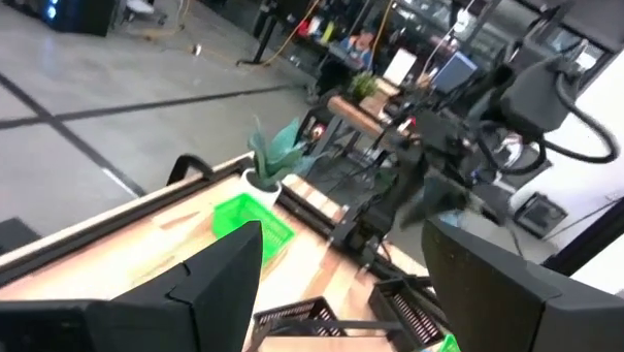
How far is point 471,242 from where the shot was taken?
0.086 metres

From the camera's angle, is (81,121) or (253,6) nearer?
(81,121)

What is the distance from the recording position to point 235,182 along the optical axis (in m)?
0.865

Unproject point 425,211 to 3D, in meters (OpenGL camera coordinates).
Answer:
(0.140, -0.043, -0.412)

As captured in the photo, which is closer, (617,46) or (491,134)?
(491,134)

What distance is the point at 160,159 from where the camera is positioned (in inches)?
83.05

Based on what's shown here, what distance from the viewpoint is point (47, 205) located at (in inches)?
57.53

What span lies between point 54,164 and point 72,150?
0.162 meters

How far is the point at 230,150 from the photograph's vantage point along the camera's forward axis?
2634 mm

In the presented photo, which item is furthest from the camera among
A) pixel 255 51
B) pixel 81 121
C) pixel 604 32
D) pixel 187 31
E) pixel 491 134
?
pixel 255 51

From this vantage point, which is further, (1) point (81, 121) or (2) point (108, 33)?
(2) point (108, 33)

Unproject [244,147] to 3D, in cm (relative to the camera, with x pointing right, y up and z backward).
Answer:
(-55.5, 24.0, -278.1)

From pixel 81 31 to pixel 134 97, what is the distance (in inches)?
39.51

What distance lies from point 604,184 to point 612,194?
0.514 ft

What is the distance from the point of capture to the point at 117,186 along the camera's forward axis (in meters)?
1.747

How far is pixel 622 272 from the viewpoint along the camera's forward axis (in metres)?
3.544

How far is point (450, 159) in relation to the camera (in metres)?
0.410

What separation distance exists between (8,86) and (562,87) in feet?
8.703

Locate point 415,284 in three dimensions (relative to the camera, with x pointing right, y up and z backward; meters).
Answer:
(0.255, -0.268, -0.823)

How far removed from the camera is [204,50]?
13.803 feet

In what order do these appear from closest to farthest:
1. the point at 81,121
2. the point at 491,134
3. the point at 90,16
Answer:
the point at 491,134 → the point at 81,121 → the point at 90,16

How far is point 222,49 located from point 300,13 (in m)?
1.343

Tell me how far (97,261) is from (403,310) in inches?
24.32
